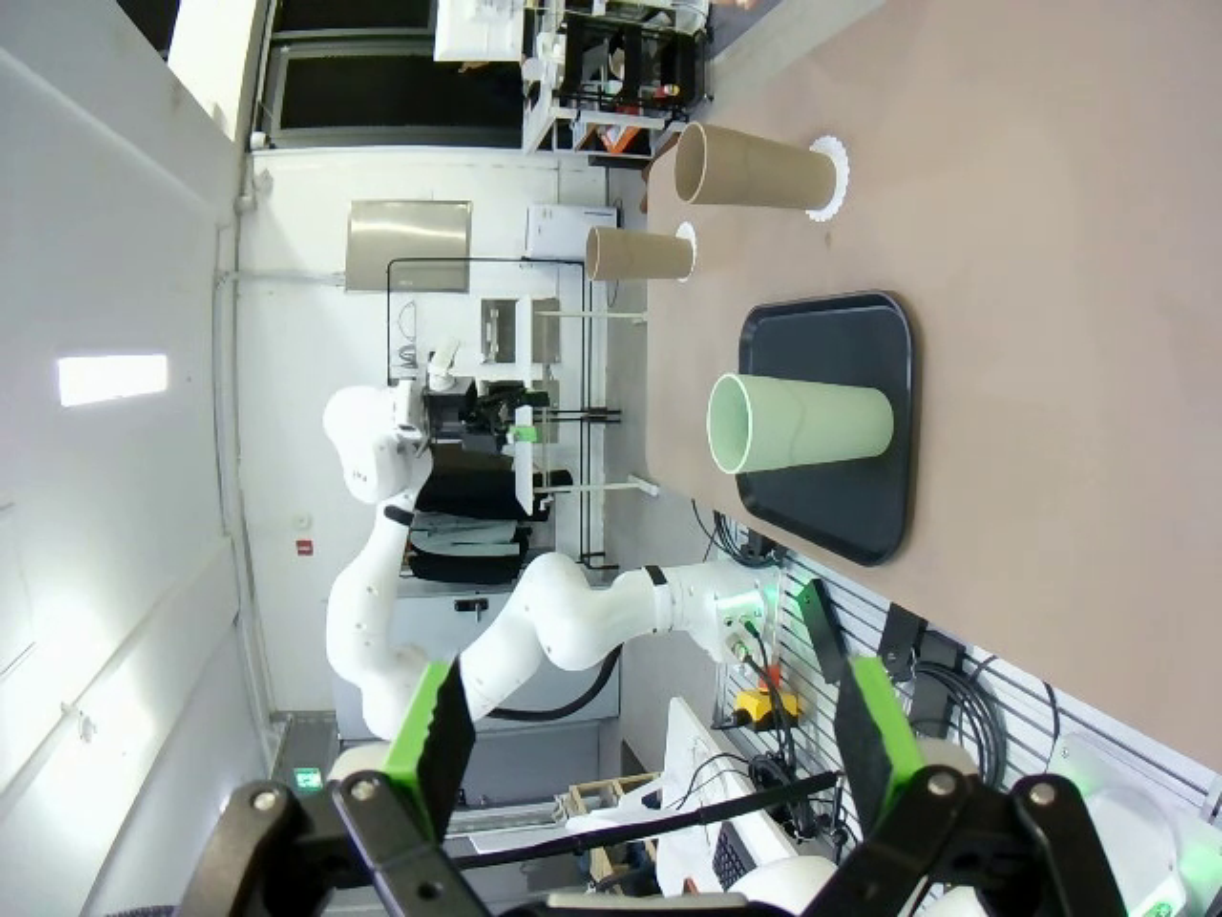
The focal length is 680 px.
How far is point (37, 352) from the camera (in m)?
1.825
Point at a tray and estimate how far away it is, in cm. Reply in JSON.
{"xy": [850, 339], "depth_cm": 66.0}
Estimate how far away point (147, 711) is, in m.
2.456
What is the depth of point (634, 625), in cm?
109.2
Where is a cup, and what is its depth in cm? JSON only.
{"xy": [766, 425], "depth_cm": 55.1}
